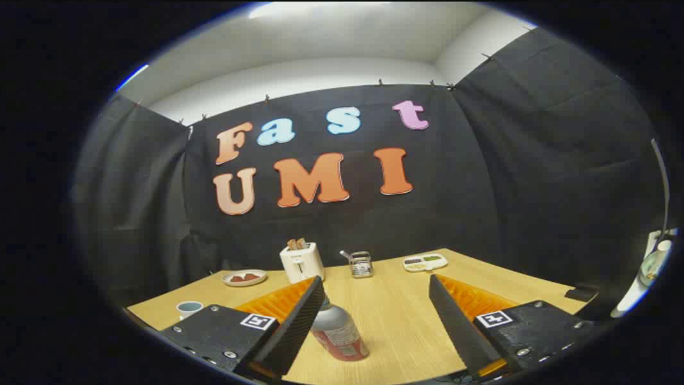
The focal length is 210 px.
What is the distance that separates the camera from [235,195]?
3.169 ft

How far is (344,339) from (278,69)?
1.94 meters

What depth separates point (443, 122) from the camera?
973mm

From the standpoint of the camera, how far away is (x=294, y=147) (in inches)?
38.88

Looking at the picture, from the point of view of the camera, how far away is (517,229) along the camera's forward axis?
726mm

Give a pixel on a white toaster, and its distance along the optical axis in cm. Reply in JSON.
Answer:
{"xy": [302, 260], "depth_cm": 64.8}

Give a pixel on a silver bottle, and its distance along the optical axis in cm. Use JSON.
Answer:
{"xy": [338, 333], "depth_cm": 20.3}

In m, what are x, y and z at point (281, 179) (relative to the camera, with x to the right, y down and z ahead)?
(-0.294, -0.075, 0.964)

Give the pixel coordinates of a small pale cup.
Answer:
[188,308]

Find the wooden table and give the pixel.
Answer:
[397,319]

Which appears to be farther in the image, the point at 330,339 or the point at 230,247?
the point at 230,247

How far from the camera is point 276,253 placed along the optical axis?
3.000 feet

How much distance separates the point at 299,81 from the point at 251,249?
1379 mm

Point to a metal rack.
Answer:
(359, 264)

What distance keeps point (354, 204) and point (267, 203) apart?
1.374 feet

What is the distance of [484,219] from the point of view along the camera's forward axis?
861 mm

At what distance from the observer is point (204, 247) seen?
0.91 m

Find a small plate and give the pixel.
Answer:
(244,278)

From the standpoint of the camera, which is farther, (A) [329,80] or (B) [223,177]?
(A) [329,80]

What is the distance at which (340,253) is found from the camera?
2.928 feet

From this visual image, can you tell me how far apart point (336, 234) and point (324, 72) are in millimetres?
1428

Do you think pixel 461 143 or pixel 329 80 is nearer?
pixel 461 143

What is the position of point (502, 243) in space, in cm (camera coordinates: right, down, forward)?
(84.8, 30.6, 82.0)
